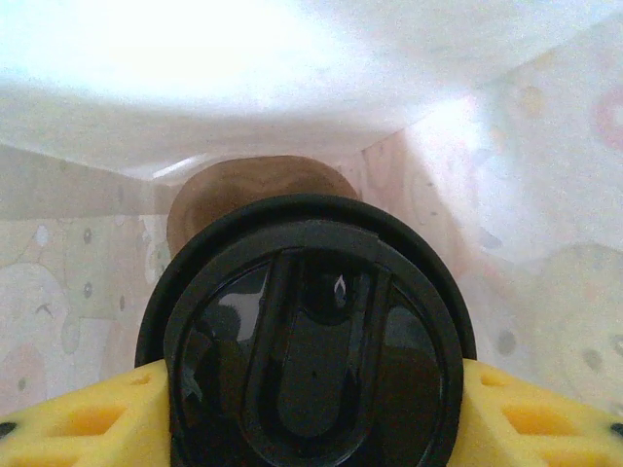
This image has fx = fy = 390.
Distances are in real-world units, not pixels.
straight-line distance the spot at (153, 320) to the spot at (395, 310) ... 0.06 metres.
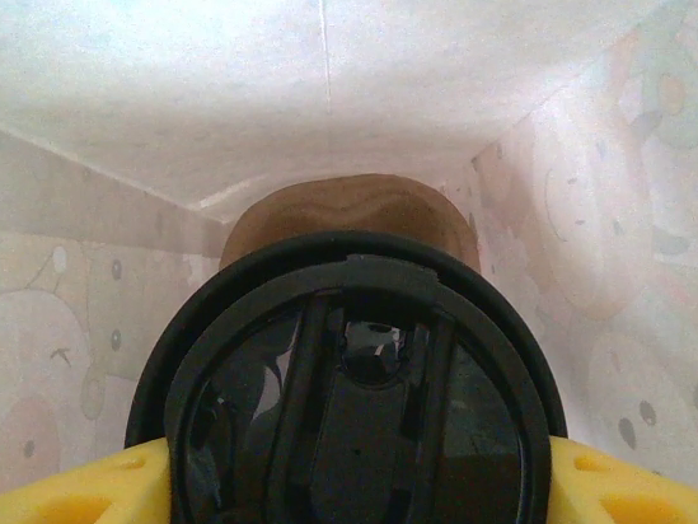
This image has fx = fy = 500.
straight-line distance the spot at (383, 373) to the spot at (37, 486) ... 0.06 metres.
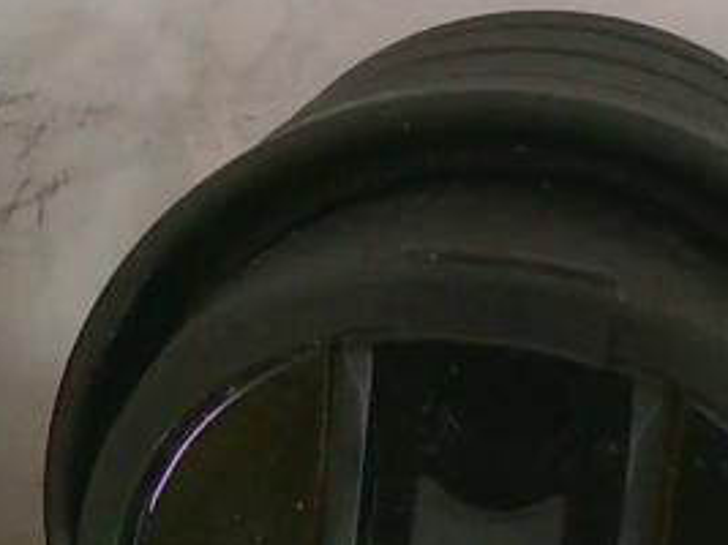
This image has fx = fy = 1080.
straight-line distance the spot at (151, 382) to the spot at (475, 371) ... 0.03 metres.
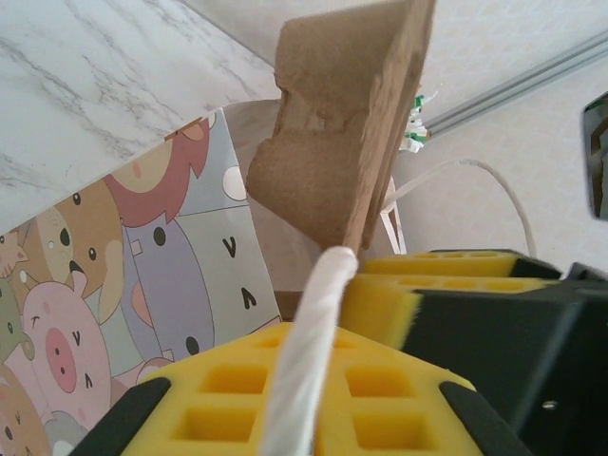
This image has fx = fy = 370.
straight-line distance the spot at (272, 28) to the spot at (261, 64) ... 0.06 metres.
